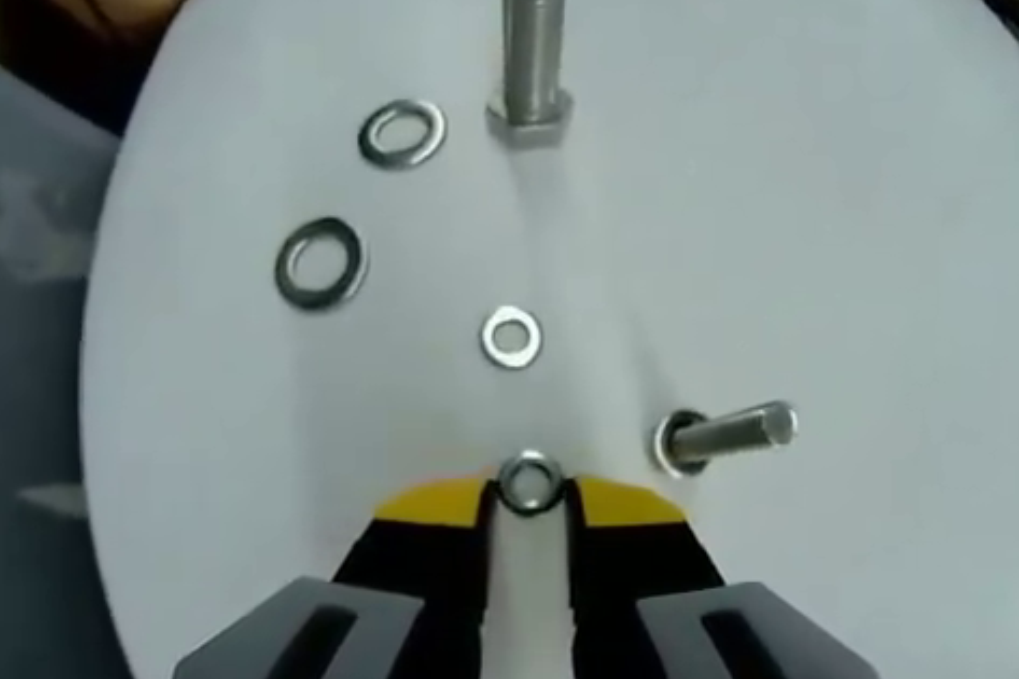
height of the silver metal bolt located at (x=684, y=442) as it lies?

It stands 6.1 cm high.

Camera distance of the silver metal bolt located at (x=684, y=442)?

Looks like 11.0 cm.

